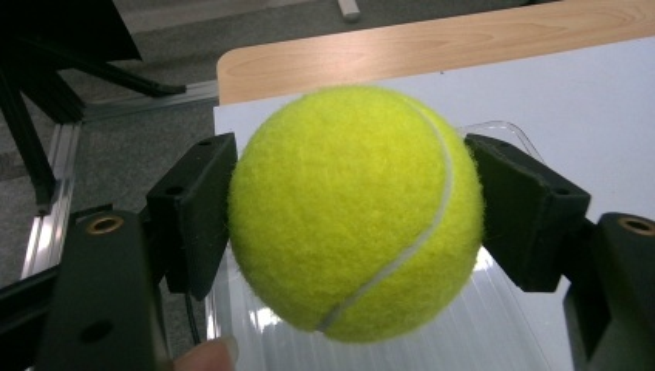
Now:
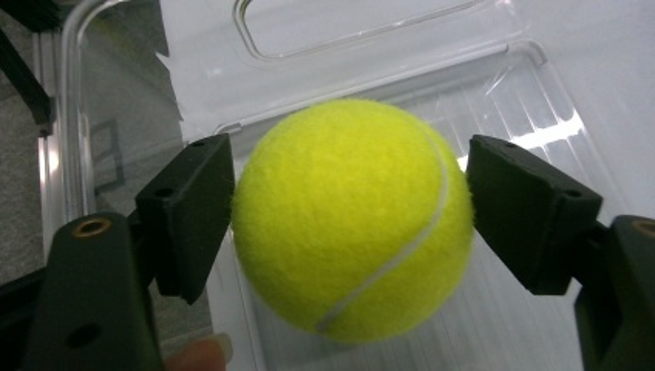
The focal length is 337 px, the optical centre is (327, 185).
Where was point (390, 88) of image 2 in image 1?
hidden
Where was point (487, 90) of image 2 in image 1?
hidden
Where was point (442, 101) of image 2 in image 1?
hidden
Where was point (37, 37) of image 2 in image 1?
[59, 128]
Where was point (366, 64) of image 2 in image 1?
hidden
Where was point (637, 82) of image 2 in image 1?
hidden
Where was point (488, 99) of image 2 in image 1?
hidden
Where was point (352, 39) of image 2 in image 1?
hidden
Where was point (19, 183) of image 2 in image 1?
[1, 261]
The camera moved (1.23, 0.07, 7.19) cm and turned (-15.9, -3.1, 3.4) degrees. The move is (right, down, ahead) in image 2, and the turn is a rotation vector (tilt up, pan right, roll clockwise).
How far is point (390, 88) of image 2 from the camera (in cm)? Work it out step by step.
Same point in image 1: hidden, so can't triangulate
Estimated depth ≈ 15.0 cm
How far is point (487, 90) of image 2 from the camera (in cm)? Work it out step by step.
Same point in image 1: hidden, so can't triangulate
Estimated depth ≈ 14.6 cm
